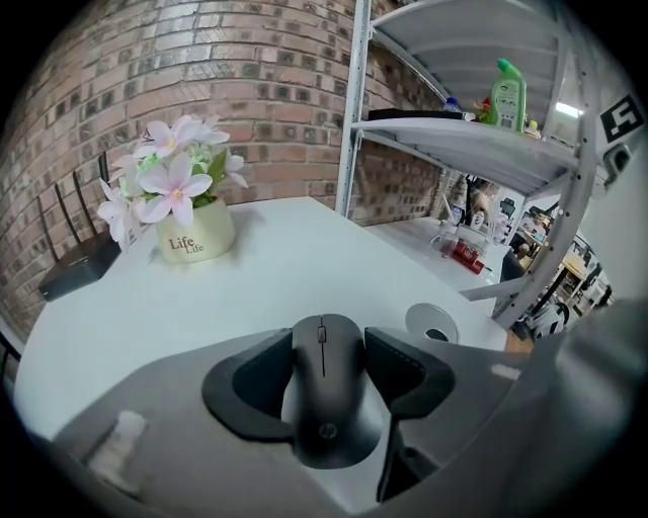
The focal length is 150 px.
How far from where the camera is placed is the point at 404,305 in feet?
0.520

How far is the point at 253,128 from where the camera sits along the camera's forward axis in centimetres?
32.6

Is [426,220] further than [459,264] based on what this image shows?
Yes

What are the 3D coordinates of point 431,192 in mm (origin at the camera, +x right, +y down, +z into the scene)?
(765, -449, 947)

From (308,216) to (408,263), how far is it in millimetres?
242

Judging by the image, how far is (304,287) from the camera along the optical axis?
0.172m

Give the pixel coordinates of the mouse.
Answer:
(326, 406)

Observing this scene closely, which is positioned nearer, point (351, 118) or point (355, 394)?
point (355, 394)

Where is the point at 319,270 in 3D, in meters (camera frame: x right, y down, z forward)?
(-0.010, 0.022, 0.199)

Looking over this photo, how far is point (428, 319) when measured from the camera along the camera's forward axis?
0.141 metres

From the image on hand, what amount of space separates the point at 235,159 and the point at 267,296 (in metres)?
0.183

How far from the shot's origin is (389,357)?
0.065m

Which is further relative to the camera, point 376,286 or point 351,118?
point 351,118

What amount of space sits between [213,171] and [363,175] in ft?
1.867

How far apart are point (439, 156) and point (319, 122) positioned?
2.031ft

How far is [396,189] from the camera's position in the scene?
2.418 ft

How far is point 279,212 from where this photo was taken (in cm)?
36.6

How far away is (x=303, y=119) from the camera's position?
37.4 centimetres
